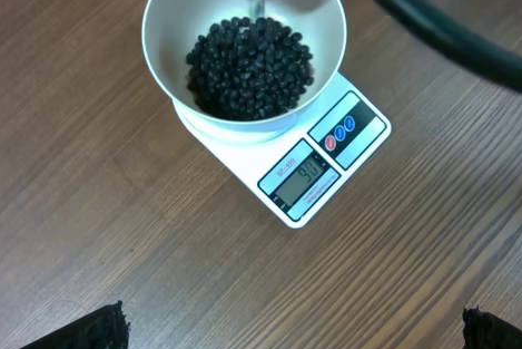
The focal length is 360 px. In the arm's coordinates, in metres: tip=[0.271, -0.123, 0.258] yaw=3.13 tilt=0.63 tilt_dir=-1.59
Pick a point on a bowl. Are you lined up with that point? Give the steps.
Bowl: pixel (179, 18)
Where the gripper would land if it went straight down: (299, 280)
Gap right in the image ≈ -0.111 m
Gap up in the image ≈ 0.234 m
Image right, in the arm's axes = (cos(yaw), sin(yaw)) = (cos(3.13), sin(3.13)) = (-1.000, 0.012)
Image up, in the arm's axes = (-sin(yaw), cos(yaw)) = (-0.012, -1.000)
Move = gap right × image right + gap up × image up = -0.111 × (-1.000, 0.012) + 0.234 × (-0.012, -1.000) = (0.108, -0.235) m
Target = tip + move = (0.271, -0.123) + (0.108, -0.235) = (0.379, -0.358) m
Length of the move = √(0.108² + (-0.235)²) = 0.259 m
Lined up (within 0.02 m)? 0.259 ≥ 0.02, so no
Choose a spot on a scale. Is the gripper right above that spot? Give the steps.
Scale: pixel (293, 164)
Where the gripper would land if it went straight down: (299, 280)
Gap right in the image ≈ -0.007 m
Gap up in the image ≈ 0.113 m
Image right, in the arm's axes = (cos(yaw), sin(yaw)) = (cos(3.13), sin(3.13)) = (-1.000, 0.012)
Image up, in the arm's axes = (-sin(yaw), cos(yaw)) = (-0.012, -1.000)
Move = gap right × image right + gap up × image up = -0.007 × (-1.000, 0.012) + 0.113 × (-0.012, -1.000) = (0.006, -0.113) m
Target = tip + move = (0.271, -0.123) + (0.006, -0.113) = (0.277, -0.236) m
Length of the move = √(0.006² + (-0.113)²) = 0.113 m
Lined up (within 0.02 m)? 0.113 ≥ 0.02, so no
